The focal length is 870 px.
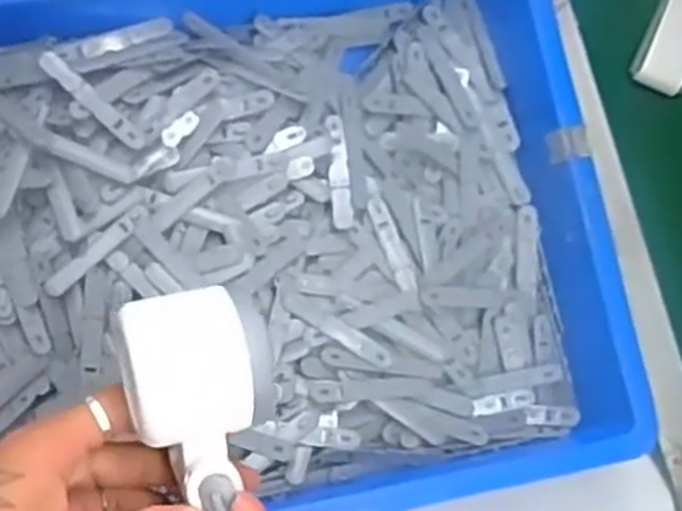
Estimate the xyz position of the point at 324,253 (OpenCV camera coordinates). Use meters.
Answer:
(-0.013, -0.001, 0.673)

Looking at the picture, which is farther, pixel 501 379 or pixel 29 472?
pixel 501 379

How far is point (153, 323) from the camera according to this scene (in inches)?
13.03

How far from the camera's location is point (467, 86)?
72.3 cm

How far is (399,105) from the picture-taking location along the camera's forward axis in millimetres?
710

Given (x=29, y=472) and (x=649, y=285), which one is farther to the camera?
(x=649, y=285)

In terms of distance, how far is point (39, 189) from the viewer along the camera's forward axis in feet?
2.030

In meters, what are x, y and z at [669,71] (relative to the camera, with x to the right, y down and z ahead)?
(0.271, -0.150, 0.778)

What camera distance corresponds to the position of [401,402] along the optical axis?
0.651 m

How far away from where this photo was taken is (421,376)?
2.173 feet

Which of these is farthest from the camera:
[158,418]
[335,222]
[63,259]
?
[335,222]

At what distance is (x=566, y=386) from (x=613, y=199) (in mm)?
175

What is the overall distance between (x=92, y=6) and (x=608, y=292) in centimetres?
42.9

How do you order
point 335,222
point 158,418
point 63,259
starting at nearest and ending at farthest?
1. point 158,418
2. point 63,259
3. point 335,222

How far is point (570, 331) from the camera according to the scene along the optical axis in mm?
674

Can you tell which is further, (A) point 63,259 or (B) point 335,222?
(B) point 335,222

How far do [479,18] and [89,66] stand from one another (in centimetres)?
31.5

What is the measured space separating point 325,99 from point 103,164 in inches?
7.16

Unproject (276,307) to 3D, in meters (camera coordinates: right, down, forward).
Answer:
(-0.048, 0.038, 0.640)

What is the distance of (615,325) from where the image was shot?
0.640 m

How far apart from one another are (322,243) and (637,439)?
265mm

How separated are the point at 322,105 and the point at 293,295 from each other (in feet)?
0.503

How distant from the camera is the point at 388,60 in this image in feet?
2.378
